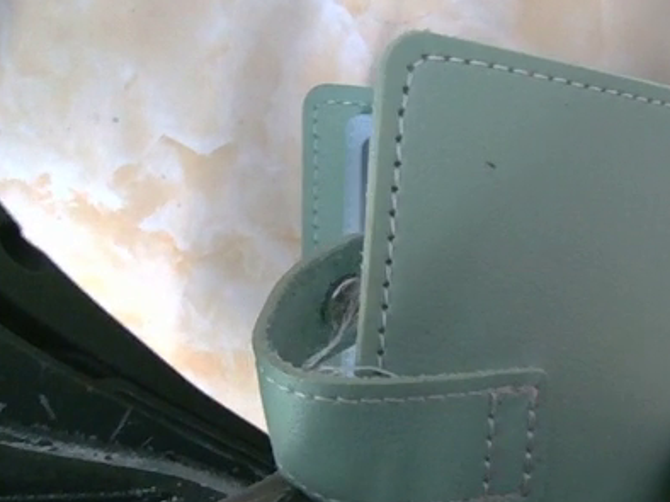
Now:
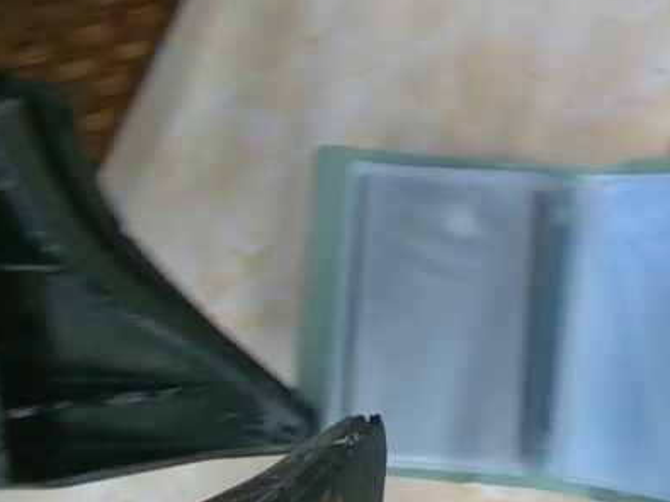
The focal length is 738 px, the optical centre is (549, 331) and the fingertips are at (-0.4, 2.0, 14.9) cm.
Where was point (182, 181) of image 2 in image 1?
[81, 6]
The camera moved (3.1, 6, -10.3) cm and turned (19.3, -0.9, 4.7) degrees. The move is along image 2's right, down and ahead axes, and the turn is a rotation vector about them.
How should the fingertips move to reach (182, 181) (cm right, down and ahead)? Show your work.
In image 1: (81, 6)
Lens distortion: small
Corrected for the turn = (81, 6) rotated by (-19.3, 0.9, -4.7) degrees = (118, 309)
Disparity in y = 309 - 181 = 128 px
Pixels from centre = 309 - 331 = -22 px
Depth = (focal length · move down - pixels from centre · move ahead) / disparity = (738 · 6 - (-22) · (-10.3)) / 128 = (4428 - 226.6) / 128 = 4201.4 / 128 = 32.8 cm
Right of the camera ≈ -16.5 cm
Down from the camera ≈ -6.7 cm
Offset = (right, down, depth) - fingertips = (-16.5, -6.7, 32.8) - (-0.4, 2.0, 14.9) = (-16.1, -8.7, 17.9) cm
Between the fingers? no
